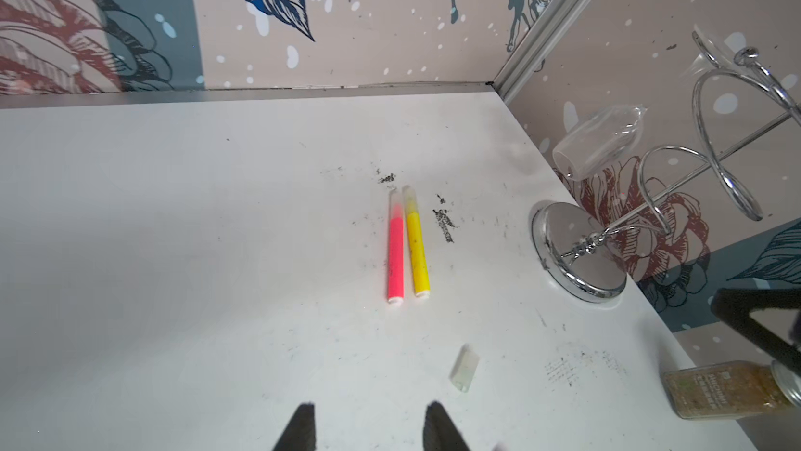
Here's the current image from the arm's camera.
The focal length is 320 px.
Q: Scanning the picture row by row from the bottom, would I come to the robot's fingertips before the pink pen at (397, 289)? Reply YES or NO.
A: YES
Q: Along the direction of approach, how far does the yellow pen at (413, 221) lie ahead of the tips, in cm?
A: 28.8 cm
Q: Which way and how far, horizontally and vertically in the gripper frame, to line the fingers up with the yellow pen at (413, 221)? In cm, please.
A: Right 5.4 cm, down 7.6 cm
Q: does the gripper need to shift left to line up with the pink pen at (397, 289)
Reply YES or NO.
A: NO
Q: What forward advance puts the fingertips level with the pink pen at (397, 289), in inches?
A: 8.3 in
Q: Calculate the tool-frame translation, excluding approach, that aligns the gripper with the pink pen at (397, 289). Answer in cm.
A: Right 3.0 cm, down 11.2 cm
